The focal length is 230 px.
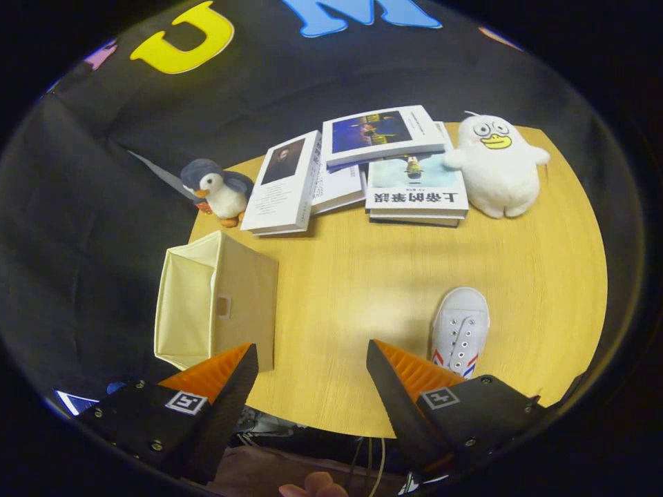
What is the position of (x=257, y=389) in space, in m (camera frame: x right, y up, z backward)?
(-0.150, -0.346, -0.376)

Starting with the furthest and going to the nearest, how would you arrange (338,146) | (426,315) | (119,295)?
1. (119,295)
2. (338,146)
3. (426,315)

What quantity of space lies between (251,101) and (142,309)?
1.085 metres

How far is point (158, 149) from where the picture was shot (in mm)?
683

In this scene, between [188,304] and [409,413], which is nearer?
[409,413]

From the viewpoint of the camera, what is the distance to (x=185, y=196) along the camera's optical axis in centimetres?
104.9

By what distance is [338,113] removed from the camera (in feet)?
1.889

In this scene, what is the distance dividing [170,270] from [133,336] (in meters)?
0.728

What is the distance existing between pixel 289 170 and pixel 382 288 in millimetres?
345

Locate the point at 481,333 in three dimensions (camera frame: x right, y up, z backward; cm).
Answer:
(21.4, -13.1, -24.4)

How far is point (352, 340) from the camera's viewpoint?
360 millimetres

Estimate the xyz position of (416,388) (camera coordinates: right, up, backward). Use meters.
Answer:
(0.041, -0.073, -0.079)

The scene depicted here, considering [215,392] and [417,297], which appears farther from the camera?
[417,297]

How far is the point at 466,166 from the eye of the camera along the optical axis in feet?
0.989

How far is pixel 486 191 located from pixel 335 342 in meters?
0.392

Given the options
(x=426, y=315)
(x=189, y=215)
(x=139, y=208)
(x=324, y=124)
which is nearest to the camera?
(x=426, y=315)

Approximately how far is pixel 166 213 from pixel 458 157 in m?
1.219

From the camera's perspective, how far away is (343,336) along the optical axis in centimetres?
36.9

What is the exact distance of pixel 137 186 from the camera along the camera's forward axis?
74.2cm

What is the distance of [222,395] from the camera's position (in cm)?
7.1

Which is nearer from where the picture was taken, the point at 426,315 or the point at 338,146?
the point at 426,315

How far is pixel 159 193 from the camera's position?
0.872 meters

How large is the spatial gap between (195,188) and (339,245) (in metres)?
0.352
